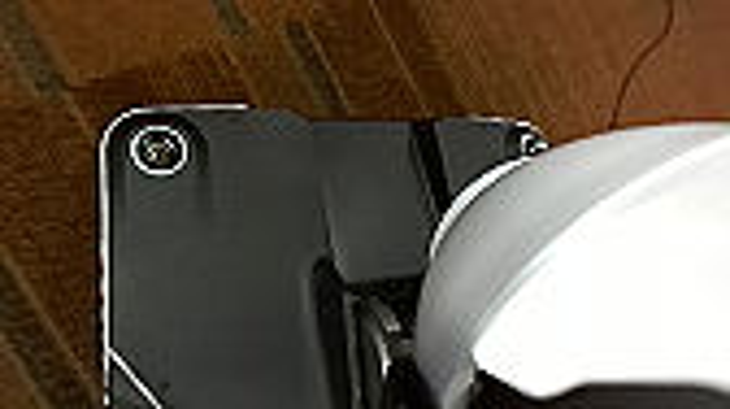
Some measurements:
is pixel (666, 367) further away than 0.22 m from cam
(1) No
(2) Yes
(1) No
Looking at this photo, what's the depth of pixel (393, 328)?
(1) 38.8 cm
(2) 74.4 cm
(1) 38.8 cm
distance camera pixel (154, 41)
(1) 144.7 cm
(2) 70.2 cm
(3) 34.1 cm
(2) 70.2 cm
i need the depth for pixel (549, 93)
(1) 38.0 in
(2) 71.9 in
(1) 38.0 in
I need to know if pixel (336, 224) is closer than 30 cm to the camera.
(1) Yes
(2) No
(2) No
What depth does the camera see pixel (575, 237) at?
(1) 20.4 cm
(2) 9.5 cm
(2) 9.5 cm
